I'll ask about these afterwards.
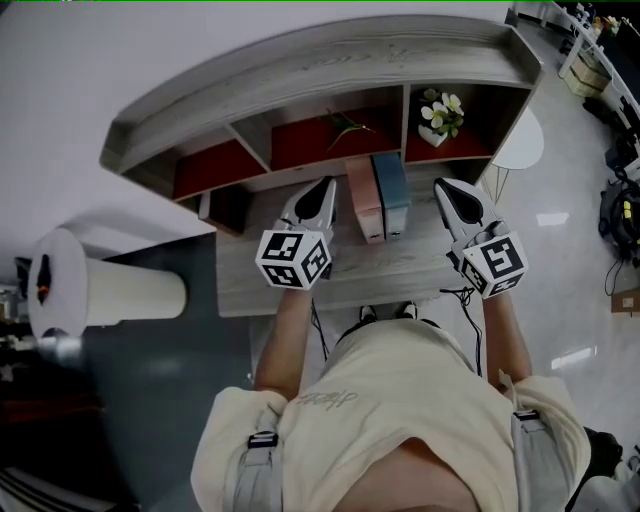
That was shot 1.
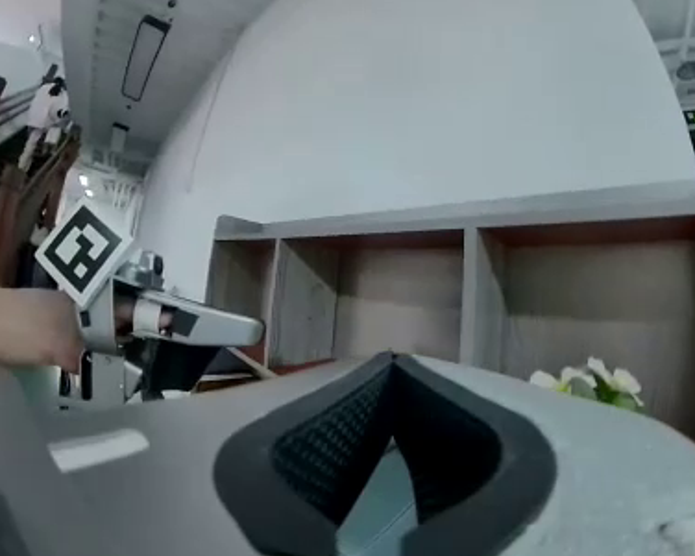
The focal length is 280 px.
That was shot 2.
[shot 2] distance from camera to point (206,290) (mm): 653
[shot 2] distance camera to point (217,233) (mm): 647
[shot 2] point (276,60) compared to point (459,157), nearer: point (459,157)
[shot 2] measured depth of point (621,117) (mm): 203
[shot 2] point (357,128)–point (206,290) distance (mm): 511
